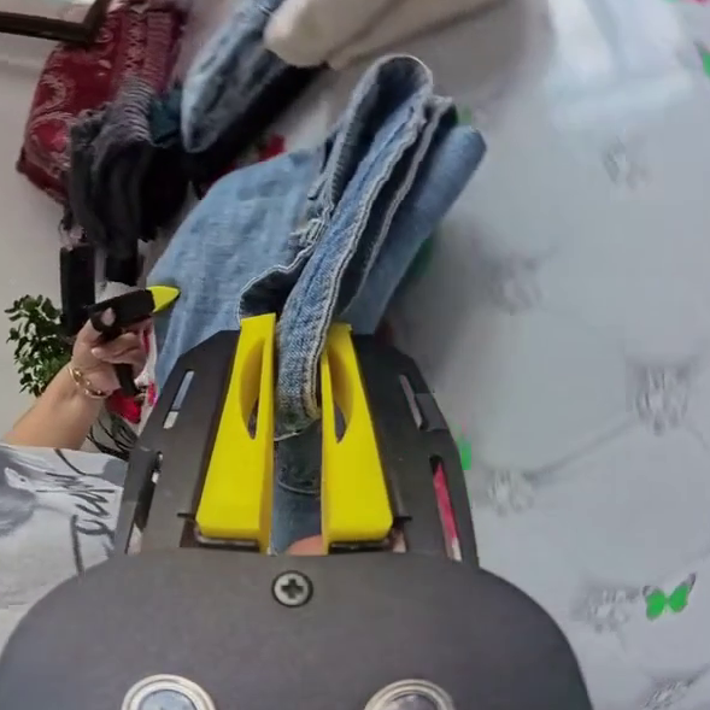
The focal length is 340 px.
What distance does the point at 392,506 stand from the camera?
68 mm

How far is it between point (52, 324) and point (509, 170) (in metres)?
1.37

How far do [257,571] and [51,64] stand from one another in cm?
179.4

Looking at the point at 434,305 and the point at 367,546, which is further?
the point at 434,305

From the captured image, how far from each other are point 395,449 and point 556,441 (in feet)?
0.58

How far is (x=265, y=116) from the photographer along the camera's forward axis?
0.42 metres

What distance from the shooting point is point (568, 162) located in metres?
0.19

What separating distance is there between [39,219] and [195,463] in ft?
6.31

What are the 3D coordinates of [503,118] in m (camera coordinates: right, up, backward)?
(0.126, 0.178, -0.221)

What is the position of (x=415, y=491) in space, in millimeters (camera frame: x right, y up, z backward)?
(14, -29, -71)

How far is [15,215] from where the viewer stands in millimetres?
990

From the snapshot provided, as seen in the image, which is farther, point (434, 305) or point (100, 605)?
point (434, 305)

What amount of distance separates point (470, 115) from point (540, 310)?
0.557 ft

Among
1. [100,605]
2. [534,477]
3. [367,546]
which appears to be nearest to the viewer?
[100,605]

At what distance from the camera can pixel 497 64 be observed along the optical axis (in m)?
0.22

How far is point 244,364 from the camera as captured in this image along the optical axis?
93 millimetres

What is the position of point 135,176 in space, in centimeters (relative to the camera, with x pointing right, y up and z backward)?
(-44.1, 37.1, -54.1)

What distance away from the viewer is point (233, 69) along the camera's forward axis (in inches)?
14.06

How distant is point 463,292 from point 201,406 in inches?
8.52

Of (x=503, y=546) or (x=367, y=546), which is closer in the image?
(x=367, y=546)

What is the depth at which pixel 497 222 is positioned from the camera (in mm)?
231

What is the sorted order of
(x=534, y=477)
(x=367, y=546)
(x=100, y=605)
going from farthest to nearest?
(x=534, y=477)
(x=367, y=546)
(x=100, y=605)

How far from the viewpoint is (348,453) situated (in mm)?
76
